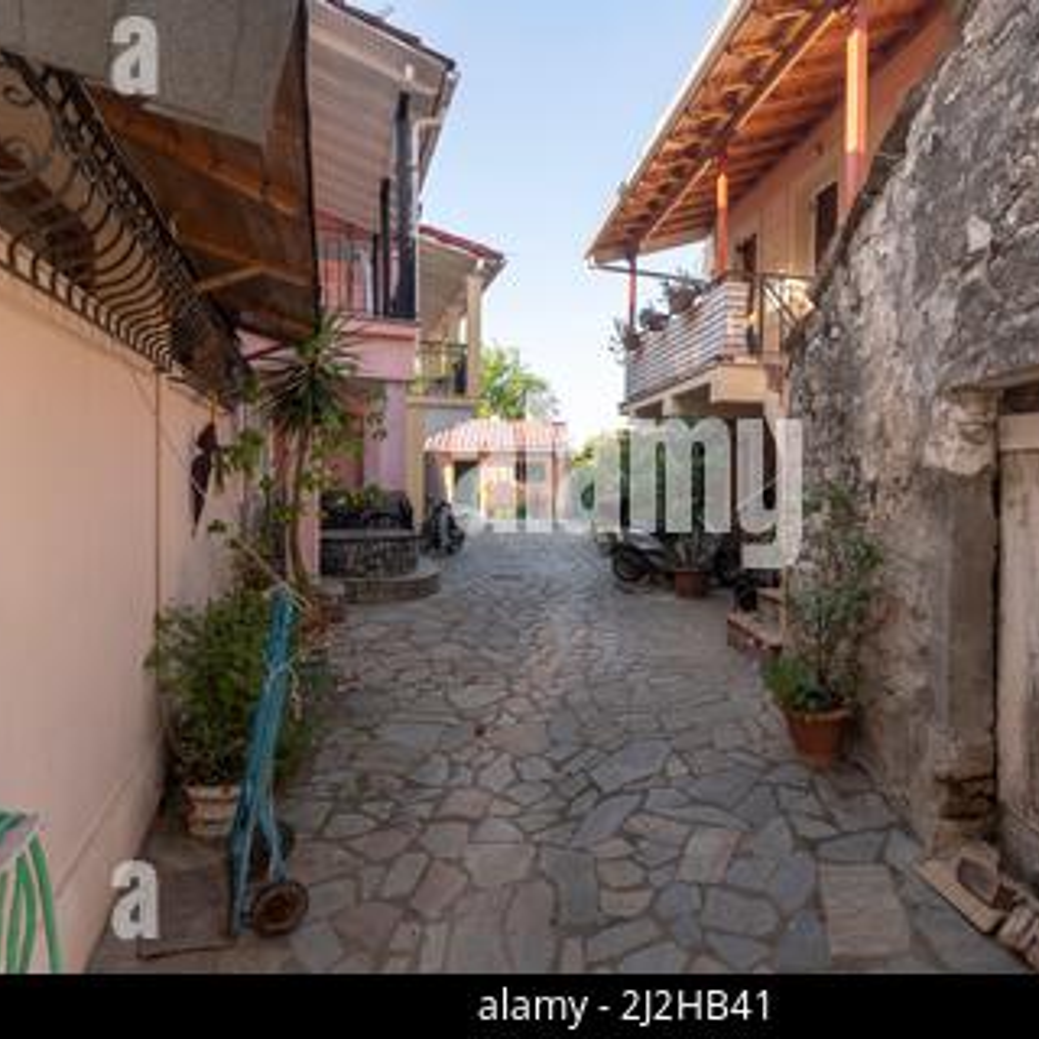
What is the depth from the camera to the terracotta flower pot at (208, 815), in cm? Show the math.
Opposite edges: (211, 785), (211, 840)
Actual size parallel to the image plane ~ 27.7 cm
Size in the image = 840 - 785 = 55 px
Focal length ~ 740 px
Distance from the camera = focal length * actual size / size in the image = 740 * 27.7 / 55 = 372.7 cm
